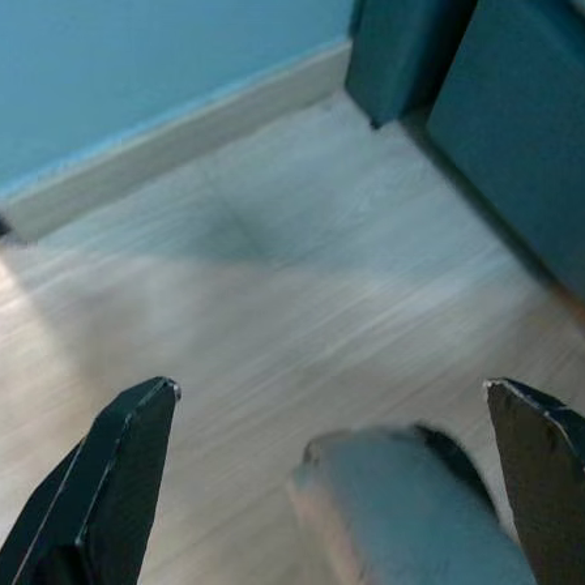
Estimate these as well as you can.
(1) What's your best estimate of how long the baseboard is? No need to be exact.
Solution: 0.43 metres
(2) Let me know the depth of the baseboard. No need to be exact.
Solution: 0.59 metres
